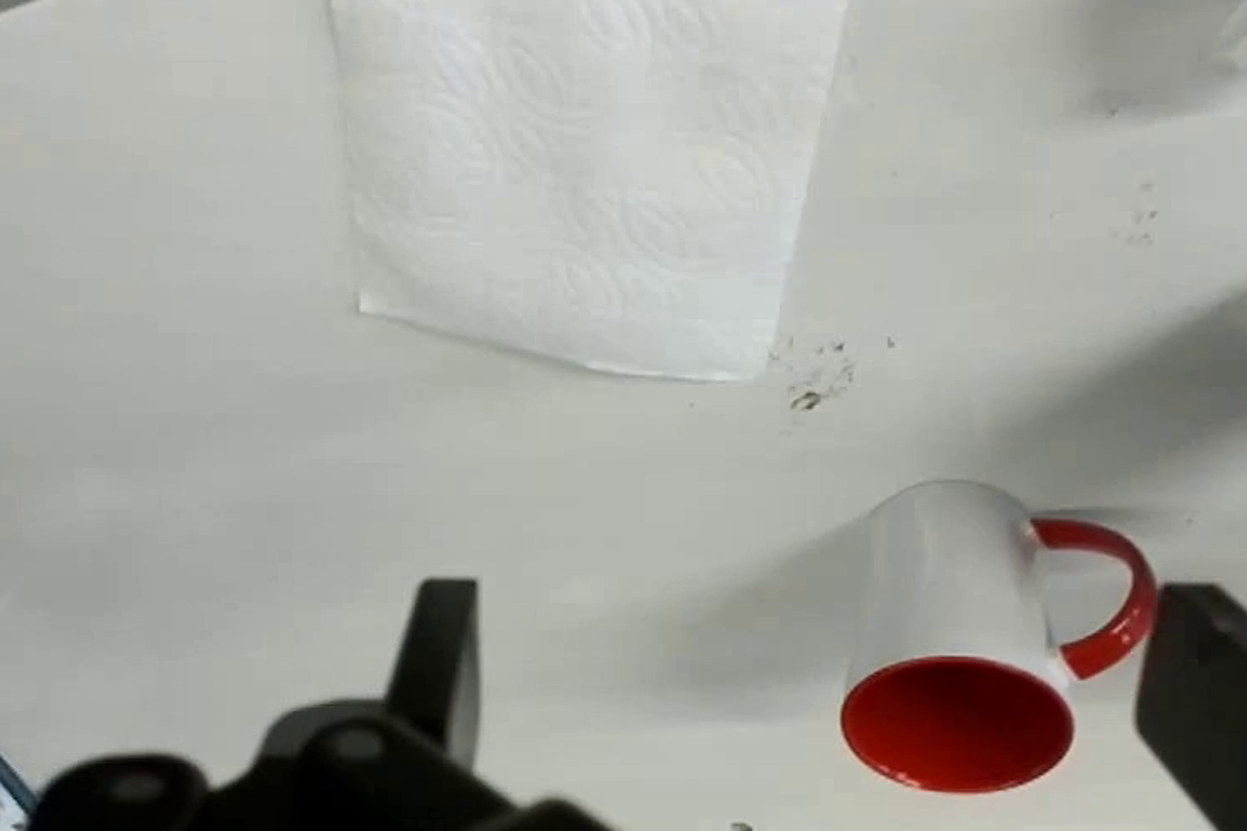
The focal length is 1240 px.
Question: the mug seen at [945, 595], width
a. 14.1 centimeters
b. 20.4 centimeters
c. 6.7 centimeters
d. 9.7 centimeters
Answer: d

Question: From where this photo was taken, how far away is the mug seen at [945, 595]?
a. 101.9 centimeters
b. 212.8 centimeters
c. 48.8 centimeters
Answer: c

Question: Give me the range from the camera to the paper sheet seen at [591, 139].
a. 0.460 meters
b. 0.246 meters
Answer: a

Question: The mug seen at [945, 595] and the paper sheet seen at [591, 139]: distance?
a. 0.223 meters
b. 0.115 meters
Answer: a

